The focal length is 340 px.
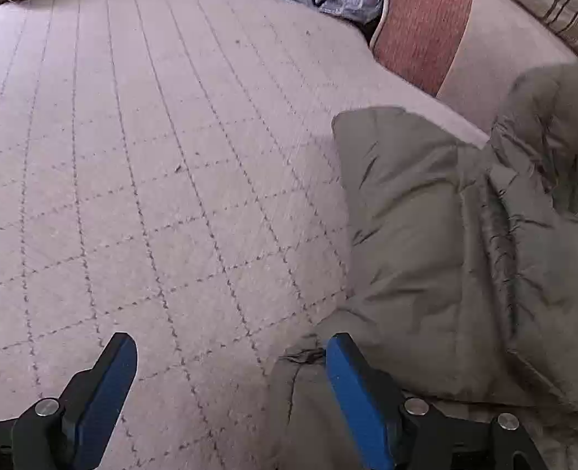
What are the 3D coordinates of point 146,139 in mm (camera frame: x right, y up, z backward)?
(-92, 64, -203)

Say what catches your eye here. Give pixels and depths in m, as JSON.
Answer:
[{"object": "pink quilted bed cover", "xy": [97, 189], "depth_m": 0.172}, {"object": "grey-olive padded hooded jacket", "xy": [471, 266], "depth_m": 0.156}]

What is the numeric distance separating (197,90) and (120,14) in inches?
6.97

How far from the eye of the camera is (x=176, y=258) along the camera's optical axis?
0.547 feet

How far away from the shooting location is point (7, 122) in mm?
176

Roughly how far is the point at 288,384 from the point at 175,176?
0.135 metres

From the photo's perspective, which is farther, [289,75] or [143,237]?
[289,75]

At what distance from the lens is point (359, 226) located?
0.571 feet

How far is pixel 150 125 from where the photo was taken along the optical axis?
0.691ft

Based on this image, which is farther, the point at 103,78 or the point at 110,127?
the point at 103,78

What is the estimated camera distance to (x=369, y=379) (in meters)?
0.087

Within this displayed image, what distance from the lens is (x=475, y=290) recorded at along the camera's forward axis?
150 mm

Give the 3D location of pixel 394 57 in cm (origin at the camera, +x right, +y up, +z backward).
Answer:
(16.1, 25.3, -42.4)

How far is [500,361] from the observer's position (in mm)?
135

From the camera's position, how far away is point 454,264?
0.154 m

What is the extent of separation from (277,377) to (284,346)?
0.075 ft

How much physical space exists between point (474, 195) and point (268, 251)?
13.2 centimetres
